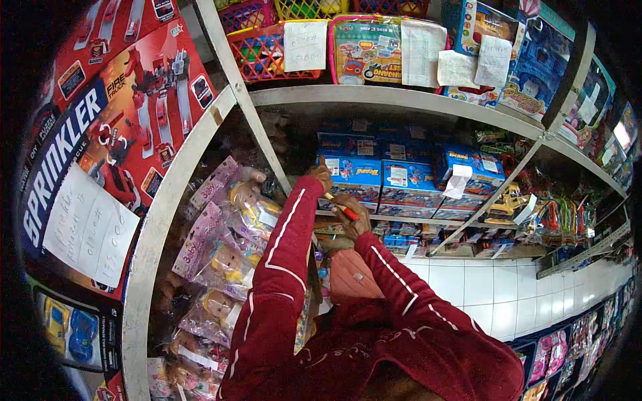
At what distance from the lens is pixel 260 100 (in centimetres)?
36.7

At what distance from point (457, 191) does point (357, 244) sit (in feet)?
1.077

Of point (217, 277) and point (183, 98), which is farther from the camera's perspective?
point (217, 277)

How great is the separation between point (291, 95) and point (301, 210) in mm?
233

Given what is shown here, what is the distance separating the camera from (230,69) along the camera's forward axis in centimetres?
23.5

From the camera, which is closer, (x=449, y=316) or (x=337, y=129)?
(x=449, y=316)

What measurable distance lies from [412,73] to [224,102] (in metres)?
0.312

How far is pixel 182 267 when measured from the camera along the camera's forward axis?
425 millimetres

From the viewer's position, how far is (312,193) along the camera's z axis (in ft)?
1.400

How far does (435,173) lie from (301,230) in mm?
449

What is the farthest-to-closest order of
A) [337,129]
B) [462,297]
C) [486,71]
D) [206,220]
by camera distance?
[462,297] > [337,129] > [206,220] > [486,71]

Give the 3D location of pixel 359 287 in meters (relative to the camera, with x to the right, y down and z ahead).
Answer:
(0.117, 0.347, 0.841)

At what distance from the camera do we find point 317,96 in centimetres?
36.7

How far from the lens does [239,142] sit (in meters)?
0.764

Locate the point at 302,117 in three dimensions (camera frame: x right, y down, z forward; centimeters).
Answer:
(-11.9, -36.1, 76.5)

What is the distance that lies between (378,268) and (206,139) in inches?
16.76

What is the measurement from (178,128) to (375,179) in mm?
518

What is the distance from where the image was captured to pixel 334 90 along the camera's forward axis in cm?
36.1

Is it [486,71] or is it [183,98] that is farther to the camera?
[486,71]

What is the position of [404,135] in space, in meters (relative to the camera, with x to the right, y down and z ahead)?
(0.250, -0.252, 0.655)

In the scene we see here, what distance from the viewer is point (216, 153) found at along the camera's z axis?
71.3 centimetres

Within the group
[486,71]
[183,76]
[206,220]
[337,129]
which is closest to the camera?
[183,76]

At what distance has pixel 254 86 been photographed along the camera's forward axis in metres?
0.361
